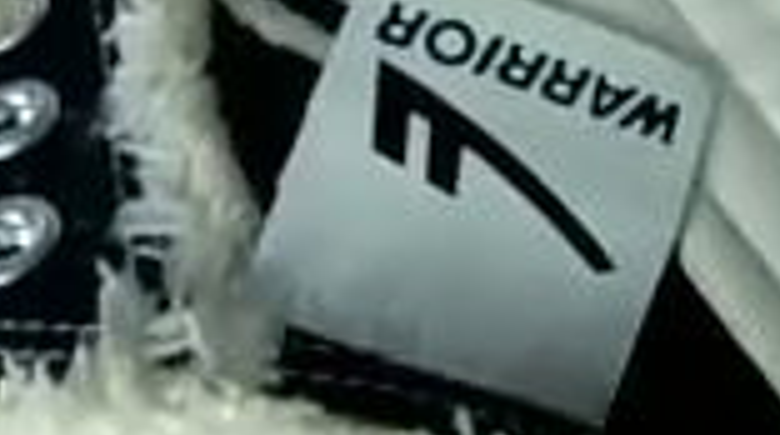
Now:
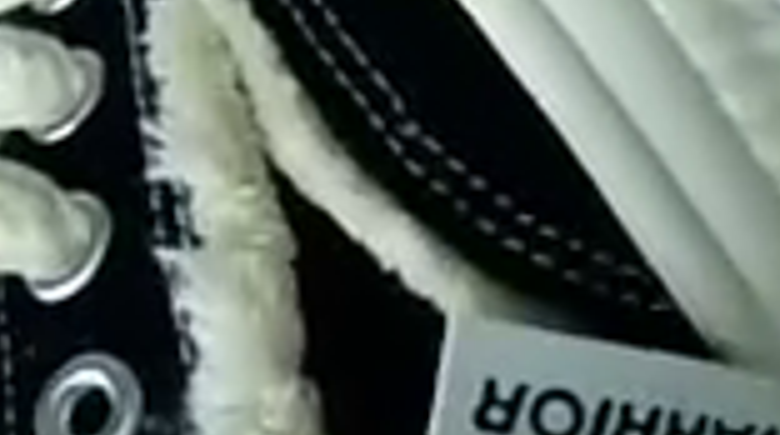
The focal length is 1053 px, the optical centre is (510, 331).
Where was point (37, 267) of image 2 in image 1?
out of view
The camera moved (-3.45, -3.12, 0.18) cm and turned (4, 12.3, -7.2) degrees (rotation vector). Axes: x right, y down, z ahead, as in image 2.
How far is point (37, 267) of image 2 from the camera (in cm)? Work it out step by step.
In image 1: out of view, so can't triangulate
Depth by eye ≈ 10.0 cm
